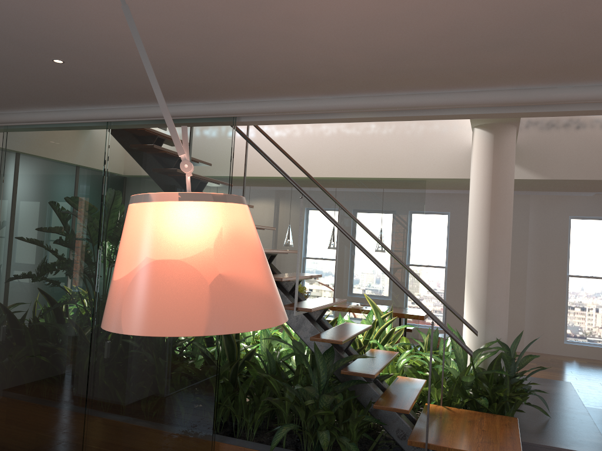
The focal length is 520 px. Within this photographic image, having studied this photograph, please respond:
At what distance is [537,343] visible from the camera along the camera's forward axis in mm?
8811

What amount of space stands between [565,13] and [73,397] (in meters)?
3.36

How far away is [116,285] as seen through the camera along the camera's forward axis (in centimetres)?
91

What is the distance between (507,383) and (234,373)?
1865mm

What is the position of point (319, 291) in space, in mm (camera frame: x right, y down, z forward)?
(192, 685, 5398)

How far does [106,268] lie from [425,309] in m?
1.99

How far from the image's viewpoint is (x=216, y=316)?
855mm

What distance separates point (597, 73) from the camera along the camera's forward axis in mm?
2187

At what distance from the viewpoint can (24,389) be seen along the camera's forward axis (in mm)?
3490

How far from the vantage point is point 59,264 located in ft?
11.3

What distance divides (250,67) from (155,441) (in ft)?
7.33

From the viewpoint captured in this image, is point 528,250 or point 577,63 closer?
point 577,63

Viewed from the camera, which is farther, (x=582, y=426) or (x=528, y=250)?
(x=528, y=250)

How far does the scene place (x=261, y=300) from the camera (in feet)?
3.02

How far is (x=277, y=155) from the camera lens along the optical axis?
5.49 m

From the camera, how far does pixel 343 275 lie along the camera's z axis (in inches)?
209

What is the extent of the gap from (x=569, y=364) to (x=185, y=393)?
6.95 metres

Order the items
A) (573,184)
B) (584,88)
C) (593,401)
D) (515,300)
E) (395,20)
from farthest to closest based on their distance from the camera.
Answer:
(515,300), (593,401), (573,184), (584,88), (395,20)

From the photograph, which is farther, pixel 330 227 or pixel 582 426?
pixel 330 227

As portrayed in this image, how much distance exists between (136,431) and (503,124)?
10.9 feet

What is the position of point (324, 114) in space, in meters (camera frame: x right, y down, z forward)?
(0.13, -0.62, 2.92)

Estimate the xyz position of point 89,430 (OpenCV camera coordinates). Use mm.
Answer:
(-1331, 1290, 3284)

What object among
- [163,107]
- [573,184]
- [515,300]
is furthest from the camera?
[515,300]
